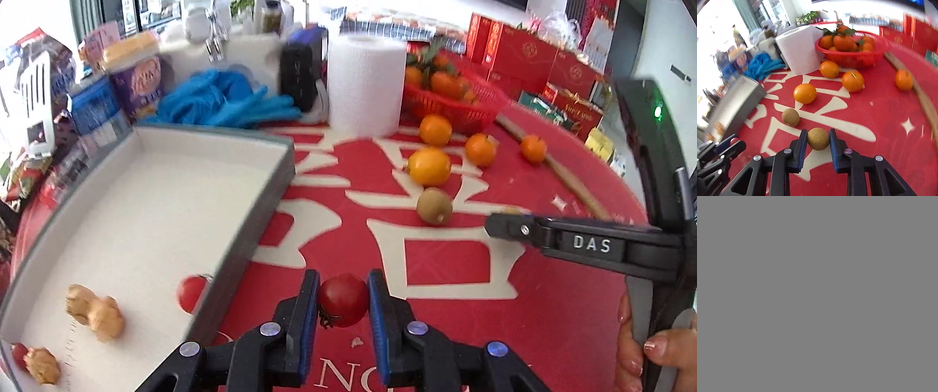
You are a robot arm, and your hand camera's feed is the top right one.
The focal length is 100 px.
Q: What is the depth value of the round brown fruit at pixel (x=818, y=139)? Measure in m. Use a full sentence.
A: The round brown fruit at pixel (x=818, y=139) lies at roughly 0.099 metres from the camera.
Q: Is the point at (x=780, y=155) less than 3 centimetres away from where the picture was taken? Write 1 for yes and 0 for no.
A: 0
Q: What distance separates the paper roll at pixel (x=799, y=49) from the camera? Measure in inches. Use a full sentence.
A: Looking through the camera, the paper roll at pixel (x=799, y=49) is about 7.2 inches away.
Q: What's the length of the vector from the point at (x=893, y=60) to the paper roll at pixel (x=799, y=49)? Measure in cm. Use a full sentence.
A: A straight line from the point at (x=893, y=60) to the paper roll at pixel (x=799, y=49) would be 21.4 centimetres long.
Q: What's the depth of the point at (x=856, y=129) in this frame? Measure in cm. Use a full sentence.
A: The point at (x=856, y=129) has a depth from the camera of 12.1 centimetres.
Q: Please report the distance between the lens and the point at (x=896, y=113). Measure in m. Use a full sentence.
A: Looking through the camera, the point at (x=896, y=113) is about 0.115 metres away.
